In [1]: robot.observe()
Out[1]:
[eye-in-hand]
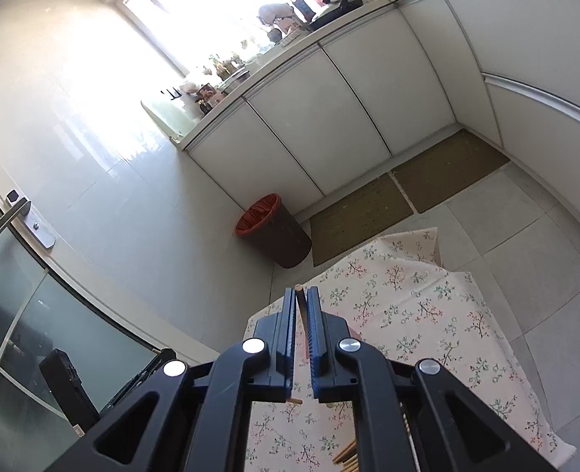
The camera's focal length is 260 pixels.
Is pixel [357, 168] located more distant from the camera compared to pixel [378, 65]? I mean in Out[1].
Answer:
yes
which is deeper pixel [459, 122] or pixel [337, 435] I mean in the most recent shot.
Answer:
Pixel [459, 122] is further.
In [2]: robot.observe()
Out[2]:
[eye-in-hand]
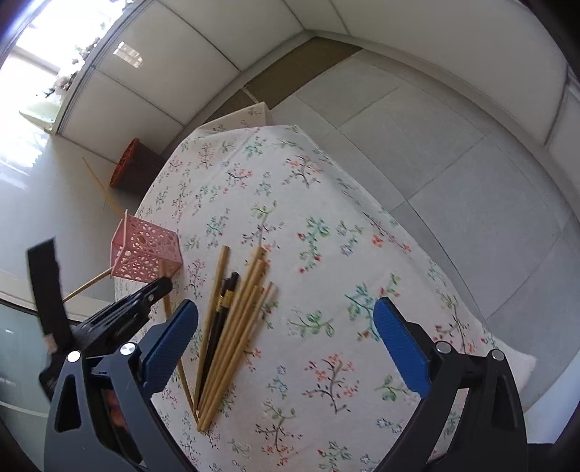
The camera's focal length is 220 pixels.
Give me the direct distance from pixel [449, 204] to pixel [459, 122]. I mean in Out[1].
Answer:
51.1 cm or so.
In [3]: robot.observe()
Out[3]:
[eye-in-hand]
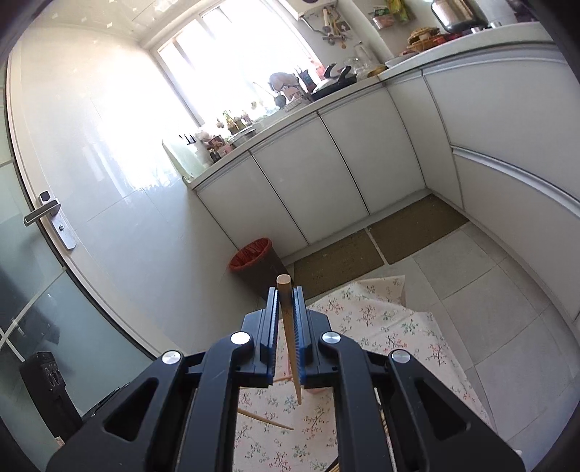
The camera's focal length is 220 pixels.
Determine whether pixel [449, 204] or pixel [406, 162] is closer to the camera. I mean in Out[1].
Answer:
Pixel [449, 204], by the look of it.
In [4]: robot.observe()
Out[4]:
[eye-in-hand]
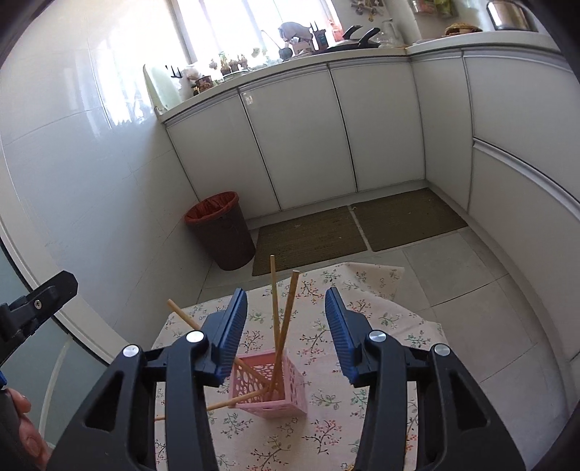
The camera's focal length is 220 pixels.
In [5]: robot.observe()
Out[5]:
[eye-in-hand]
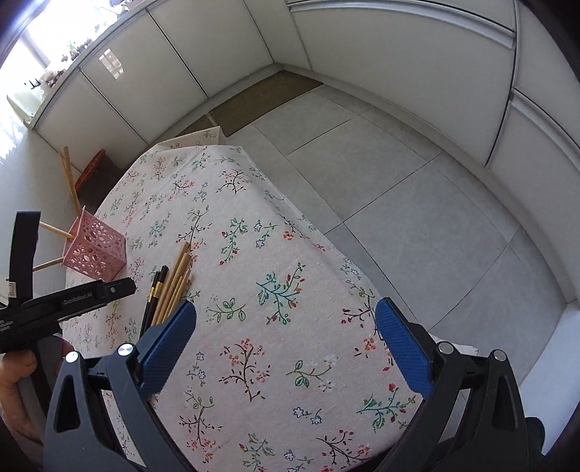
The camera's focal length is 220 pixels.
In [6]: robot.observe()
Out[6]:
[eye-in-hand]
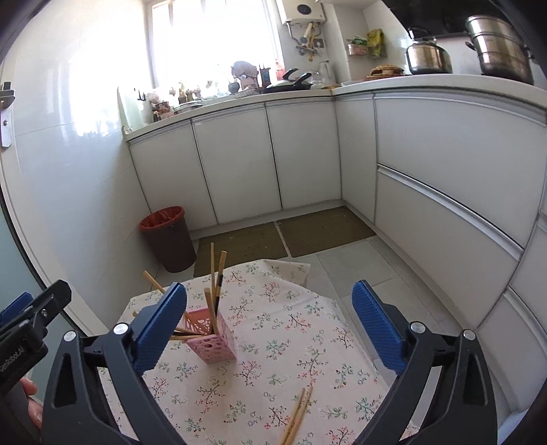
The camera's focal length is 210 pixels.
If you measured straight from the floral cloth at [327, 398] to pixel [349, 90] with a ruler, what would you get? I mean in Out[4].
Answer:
Just about 103.4 cm.
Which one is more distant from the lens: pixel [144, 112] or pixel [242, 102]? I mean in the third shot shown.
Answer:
Pixel [242, 102] is the farther one.
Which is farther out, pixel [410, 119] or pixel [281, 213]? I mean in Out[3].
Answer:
Pixel [281, 213], I'd say.
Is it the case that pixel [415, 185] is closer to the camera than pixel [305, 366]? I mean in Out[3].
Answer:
no
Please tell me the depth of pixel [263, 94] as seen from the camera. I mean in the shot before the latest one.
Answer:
Roughly 89.9 cm.
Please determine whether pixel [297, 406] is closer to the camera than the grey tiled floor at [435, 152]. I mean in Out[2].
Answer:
yes
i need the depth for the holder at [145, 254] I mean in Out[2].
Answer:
The camera is 26.1 cm from the holder at [145, 254].
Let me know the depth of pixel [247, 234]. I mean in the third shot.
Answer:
About 131.4 cm.
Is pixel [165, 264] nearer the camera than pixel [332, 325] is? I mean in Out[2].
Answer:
no
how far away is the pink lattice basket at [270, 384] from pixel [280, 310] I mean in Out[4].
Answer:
Close to 17.6 cm.
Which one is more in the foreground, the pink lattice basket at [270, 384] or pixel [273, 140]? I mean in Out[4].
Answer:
The pink lattice basket at [270, 384] is closer to the camera.
